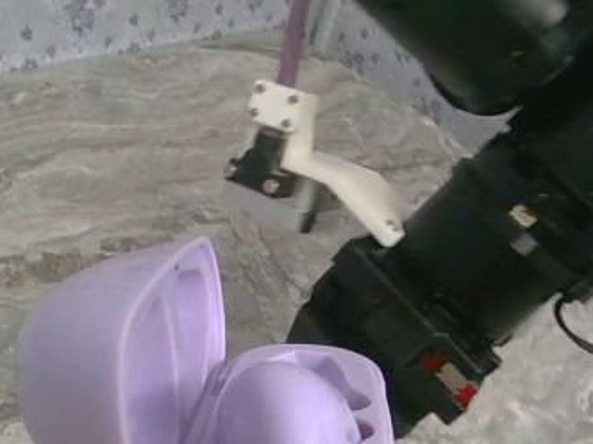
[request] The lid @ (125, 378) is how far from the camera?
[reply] 0.057 m
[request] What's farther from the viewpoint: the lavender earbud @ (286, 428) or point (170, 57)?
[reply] Point (170, 57)
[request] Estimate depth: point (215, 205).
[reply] 0.509 m
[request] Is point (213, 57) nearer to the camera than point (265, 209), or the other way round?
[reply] Point (265, 209)
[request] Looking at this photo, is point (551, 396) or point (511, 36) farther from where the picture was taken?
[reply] Point (551, 396)
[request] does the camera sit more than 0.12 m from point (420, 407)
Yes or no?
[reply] Yes
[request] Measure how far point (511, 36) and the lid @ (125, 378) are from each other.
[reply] 0.187 m
